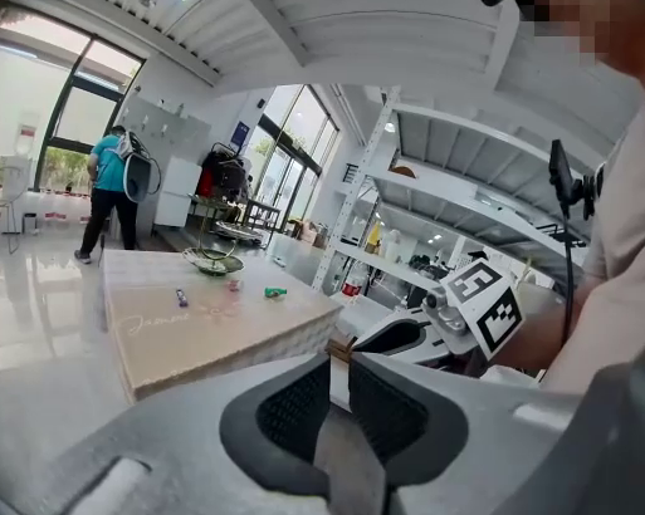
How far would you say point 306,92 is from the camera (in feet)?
14.26

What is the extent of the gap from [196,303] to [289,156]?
556.6cm

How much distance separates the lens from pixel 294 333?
1.914 feet

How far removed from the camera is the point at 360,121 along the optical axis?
557.8cm

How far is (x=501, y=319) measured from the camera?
5.23 inches

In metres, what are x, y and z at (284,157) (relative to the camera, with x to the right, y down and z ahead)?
(-1.090, -2.792, 4.999)

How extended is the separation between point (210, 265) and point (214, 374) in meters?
0.49

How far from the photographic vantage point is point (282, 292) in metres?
0.75

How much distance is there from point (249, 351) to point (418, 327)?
0.39 metres

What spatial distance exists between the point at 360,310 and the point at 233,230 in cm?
90.0

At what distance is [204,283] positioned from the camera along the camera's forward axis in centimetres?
61.1

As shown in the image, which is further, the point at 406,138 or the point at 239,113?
the point at 239,113

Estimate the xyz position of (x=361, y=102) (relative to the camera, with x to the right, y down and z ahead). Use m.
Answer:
(1.104, -4.865, 4.917)

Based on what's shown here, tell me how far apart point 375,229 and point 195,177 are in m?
2.93

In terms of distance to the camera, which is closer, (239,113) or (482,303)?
(482,303)

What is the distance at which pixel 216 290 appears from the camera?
59.9cm

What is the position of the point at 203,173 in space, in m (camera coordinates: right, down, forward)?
(-2.060, -1.421, 2.889)

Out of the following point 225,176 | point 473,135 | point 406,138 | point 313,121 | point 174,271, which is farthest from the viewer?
point 313,121

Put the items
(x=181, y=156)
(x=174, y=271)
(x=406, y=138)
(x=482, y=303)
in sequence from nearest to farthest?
(x=482, y=303)
(x=174, y=271)
(x=406, y=138)
(x=181, y=156)

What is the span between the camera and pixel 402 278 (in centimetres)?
84.0

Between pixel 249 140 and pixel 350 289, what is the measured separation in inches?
154.33

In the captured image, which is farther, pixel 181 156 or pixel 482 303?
pixel 181 156

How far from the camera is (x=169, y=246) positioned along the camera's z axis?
2.23 metres
